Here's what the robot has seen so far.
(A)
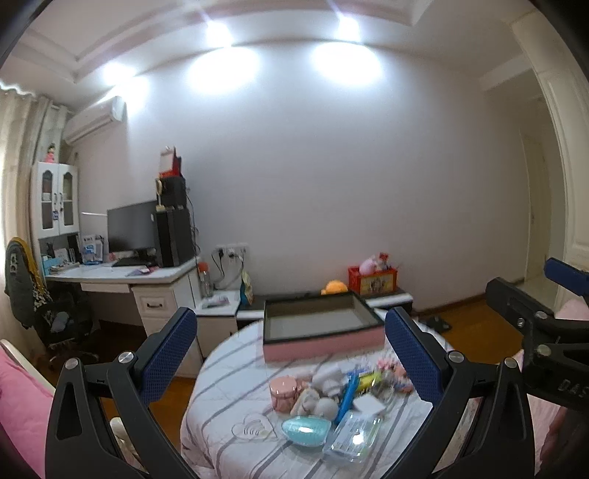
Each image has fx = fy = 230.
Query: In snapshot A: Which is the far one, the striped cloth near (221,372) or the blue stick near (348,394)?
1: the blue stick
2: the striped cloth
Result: 2
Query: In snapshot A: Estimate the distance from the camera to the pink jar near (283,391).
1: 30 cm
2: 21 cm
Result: 1
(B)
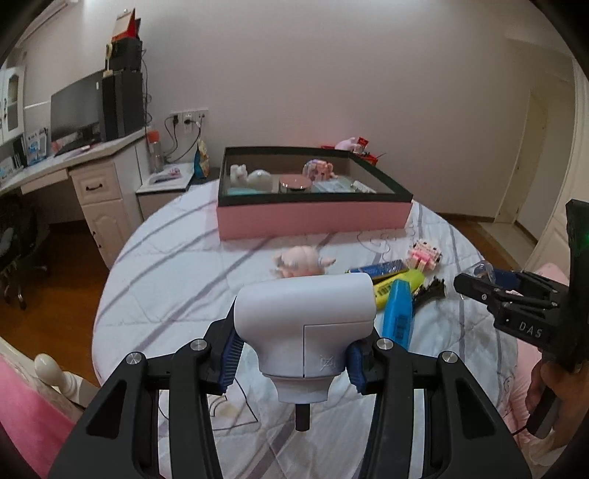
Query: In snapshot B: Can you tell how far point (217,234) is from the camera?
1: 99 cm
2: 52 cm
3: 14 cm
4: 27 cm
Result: 4
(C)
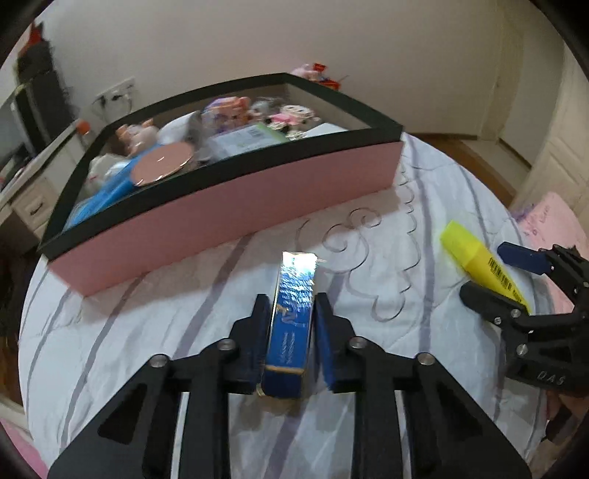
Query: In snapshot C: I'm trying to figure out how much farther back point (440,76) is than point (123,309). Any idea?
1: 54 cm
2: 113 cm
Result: 2
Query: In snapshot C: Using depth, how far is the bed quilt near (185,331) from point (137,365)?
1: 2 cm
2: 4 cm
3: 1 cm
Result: 2
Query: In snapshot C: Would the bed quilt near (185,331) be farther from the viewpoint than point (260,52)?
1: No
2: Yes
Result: 1
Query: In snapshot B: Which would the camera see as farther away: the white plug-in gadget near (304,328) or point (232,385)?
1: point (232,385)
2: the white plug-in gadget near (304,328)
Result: 1
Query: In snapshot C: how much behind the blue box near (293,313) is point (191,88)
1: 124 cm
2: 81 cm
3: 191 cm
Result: 2
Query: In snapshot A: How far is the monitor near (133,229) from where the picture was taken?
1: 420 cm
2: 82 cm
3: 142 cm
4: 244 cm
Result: 3
